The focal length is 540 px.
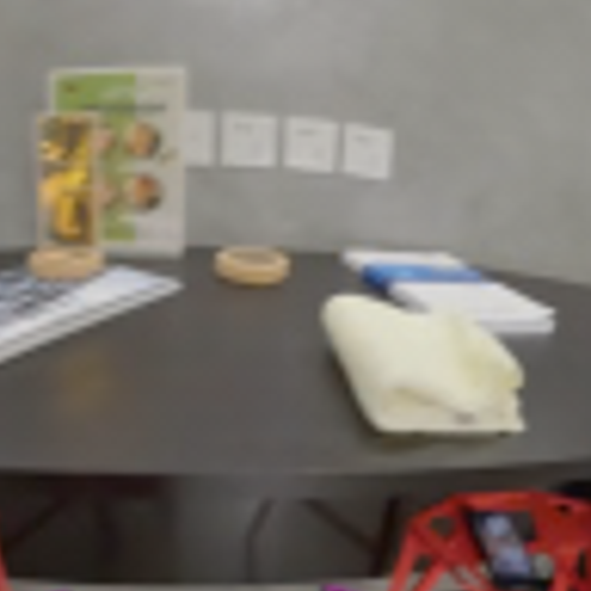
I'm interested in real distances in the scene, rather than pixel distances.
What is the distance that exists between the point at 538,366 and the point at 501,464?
246mm

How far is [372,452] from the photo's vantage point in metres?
0.40

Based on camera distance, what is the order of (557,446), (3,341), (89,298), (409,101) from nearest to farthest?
1. (557,446)
2. (3,341)
3. (89,298)
4. (409,101)

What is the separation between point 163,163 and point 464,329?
1.703 ft

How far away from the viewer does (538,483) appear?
16.93 inches

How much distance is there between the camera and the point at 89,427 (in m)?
0.38

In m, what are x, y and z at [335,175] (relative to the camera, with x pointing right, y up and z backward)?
(0.074, 0.209, -0.921)

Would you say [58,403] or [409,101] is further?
[409,101]

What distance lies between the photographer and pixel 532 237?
103.6cm

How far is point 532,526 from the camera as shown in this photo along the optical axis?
77.3 cm

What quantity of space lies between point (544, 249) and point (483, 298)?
397 mm

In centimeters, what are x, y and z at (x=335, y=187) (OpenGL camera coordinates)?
(7.4, 18.8, -92.7)

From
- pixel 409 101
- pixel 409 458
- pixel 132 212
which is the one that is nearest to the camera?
pixel 409 458

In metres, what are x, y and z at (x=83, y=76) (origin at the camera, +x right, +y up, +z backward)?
(-0.304, 0.350, -0.738)

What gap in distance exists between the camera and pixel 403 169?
0.94 meters

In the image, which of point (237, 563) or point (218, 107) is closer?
point (218, 107)

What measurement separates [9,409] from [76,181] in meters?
0.38

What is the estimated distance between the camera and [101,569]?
3.560ft

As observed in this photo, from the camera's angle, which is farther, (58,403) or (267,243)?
(267,243)

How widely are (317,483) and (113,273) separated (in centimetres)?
46.7

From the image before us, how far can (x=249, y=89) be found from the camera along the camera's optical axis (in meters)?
0.85

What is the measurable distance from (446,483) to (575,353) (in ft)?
1.28

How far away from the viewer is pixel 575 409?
51.8 cm
